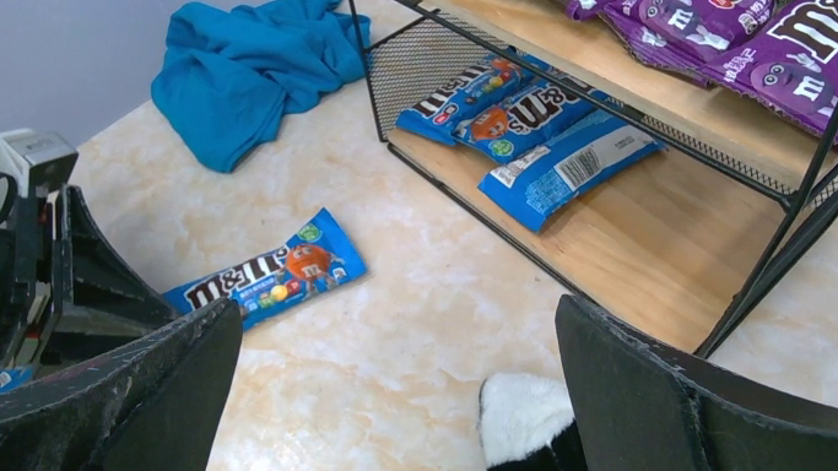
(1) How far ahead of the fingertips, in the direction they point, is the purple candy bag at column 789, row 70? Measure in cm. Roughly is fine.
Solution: 9 cm
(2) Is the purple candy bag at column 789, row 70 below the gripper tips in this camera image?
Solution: no
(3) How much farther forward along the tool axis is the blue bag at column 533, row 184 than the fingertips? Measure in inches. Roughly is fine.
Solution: 7 in
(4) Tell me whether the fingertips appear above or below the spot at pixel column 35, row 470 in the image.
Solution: above
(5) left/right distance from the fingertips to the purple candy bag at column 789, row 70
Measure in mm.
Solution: right 143 mm
